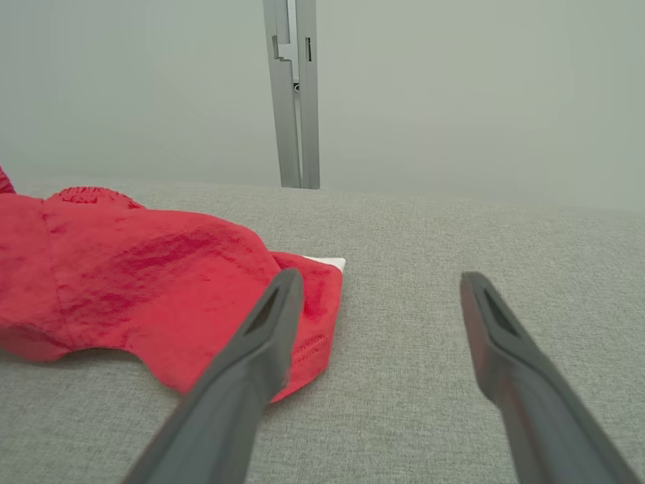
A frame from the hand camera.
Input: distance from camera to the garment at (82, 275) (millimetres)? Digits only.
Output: 239
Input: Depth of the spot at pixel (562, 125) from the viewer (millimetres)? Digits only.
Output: 657
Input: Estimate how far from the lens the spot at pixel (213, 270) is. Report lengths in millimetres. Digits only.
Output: 262
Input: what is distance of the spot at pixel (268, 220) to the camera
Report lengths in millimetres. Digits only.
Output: 392
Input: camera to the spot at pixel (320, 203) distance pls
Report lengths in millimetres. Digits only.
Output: 430
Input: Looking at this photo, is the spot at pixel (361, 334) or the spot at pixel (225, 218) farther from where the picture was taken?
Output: spot at pixel (225, 218)
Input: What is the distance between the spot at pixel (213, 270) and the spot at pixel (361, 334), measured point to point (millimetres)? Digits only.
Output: 102
